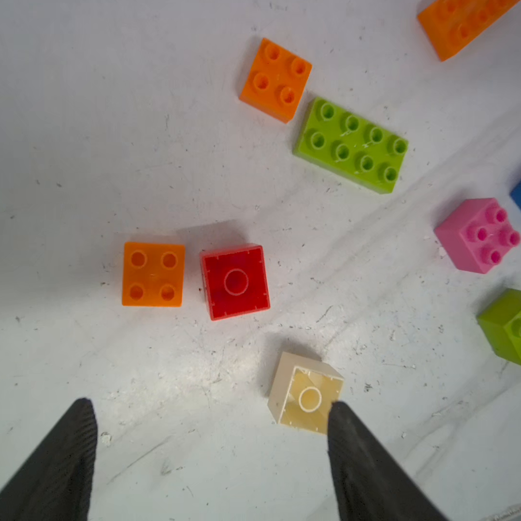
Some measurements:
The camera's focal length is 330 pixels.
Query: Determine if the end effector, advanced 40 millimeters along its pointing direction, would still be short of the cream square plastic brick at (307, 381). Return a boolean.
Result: True
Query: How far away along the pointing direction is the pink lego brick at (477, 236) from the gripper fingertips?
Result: Roughly 0.105 meters.
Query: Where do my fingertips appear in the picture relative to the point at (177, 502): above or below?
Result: Above.
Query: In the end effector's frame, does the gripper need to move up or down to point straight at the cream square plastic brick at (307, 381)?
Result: Down.
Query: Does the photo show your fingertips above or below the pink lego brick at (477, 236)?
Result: Below.
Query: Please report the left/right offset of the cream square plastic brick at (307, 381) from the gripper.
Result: Right 0.049 meters.
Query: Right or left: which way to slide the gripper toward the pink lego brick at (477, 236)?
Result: Right.
